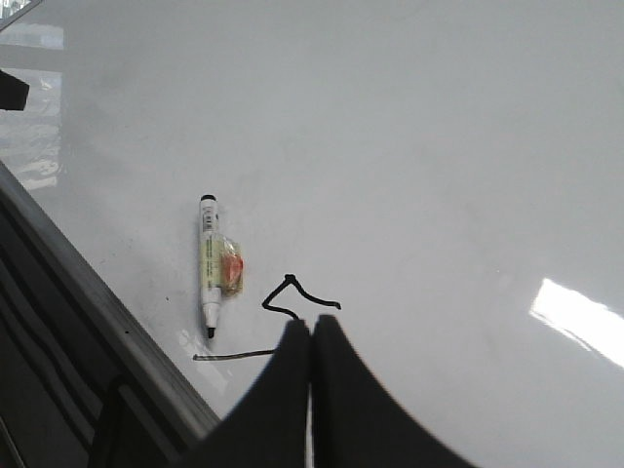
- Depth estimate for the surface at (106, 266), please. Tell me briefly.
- Its depth is about 44.4 cm.
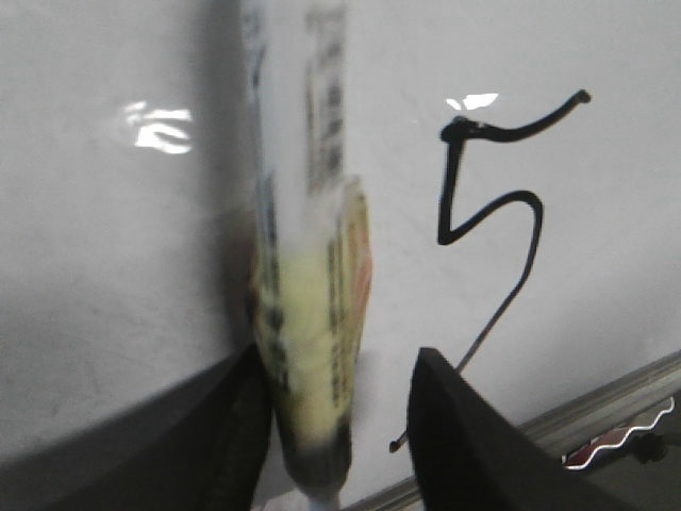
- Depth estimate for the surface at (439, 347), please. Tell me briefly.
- Its depth is about 14.0 cm.
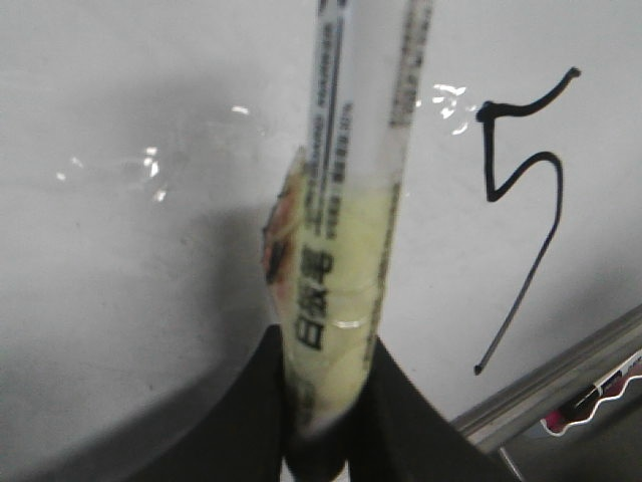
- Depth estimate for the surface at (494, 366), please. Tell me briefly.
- Its depth is about 17.8 cm.
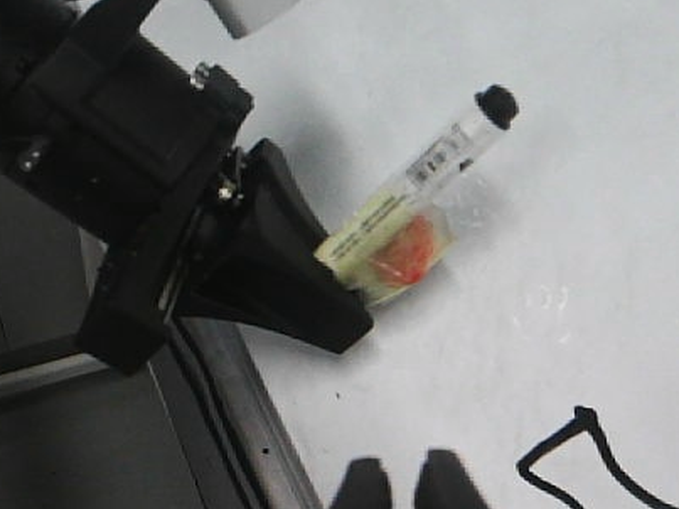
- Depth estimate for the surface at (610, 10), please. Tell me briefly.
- Its depth is about 32.2 cm.
